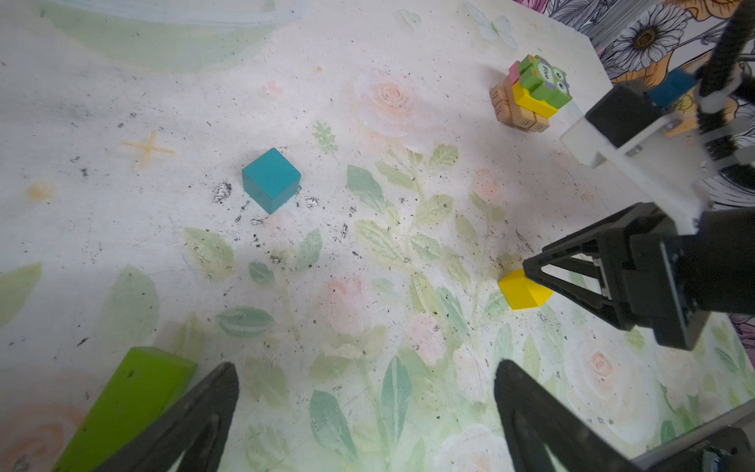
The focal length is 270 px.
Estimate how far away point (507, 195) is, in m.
0.330
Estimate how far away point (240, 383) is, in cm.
17.3
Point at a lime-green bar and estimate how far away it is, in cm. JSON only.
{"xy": [131, 404], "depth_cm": 13.1}
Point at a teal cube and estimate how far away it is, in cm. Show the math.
Position in the image: (270, 180)
Opposite edges: (251, 197), (290, 162)
Span in the image = √((290 - 251)² + (197 - 162)²) = 52 px
Real span ≈ 3.9 cm
Depth = focal length · real span / span in the image = 270 · 3.9 / 52 = 20.2 cm
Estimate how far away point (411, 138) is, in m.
0.304
